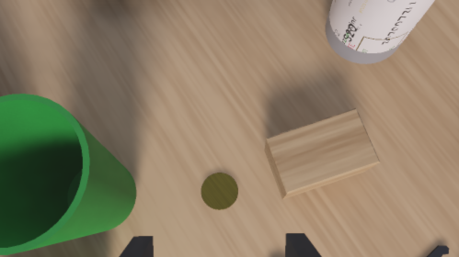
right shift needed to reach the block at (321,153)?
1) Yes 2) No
1
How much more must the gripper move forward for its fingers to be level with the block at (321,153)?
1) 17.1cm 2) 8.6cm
2
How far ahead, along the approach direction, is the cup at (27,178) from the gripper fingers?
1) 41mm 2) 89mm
2
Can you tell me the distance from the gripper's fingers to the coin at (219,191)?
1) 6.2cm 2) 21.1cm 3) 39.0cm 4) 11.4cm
4
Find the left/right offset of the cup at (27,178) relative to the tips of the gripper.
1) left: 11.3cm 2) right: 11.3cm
1
